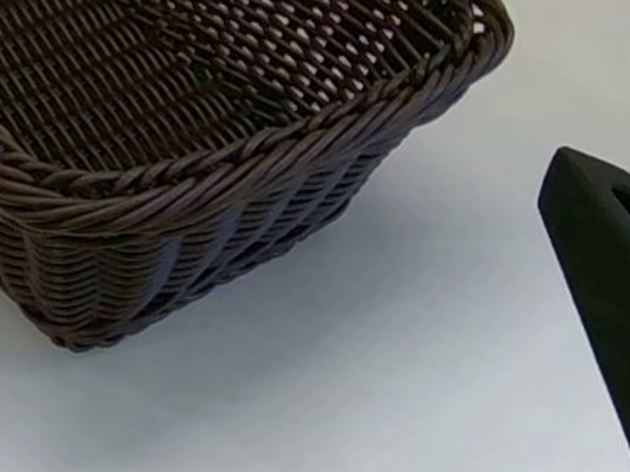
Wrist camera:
**Question:** Is distance camera to the spot at pixel (152, 310) smaller than 0.2 m? Return a boolean.
**Answer:** False

**Question:** Estimate the camera's range to the spot at pixel (211, 200).
**Answer:** 0.289 m

**Question:** farther from camera: the spot at pixel (451, 290) than the spot at pixel (359, 125)? Return a boolean.
**Answer:** True

**Question:** Work out which of the spot at pixel (500, 162) and the spot at pixel (99, 438) is closer to the camera.
**Answer:** The spot at pixel (99, 438)

**Question:** What is the distance between the spot at pixel (211, 200) and the spot at pixel (99, 438), measured point to point?
**Answer:** 0.101 m

**Question:** What's the depth of the spot at pixel (208, 13) in this frame?
**Answer:** 0.487 m

**Question:** What is the distance between the spot at pixel (152, 310) and the spot at pixel (208, 13), measured point to point?
**Answer:** 0.198 m

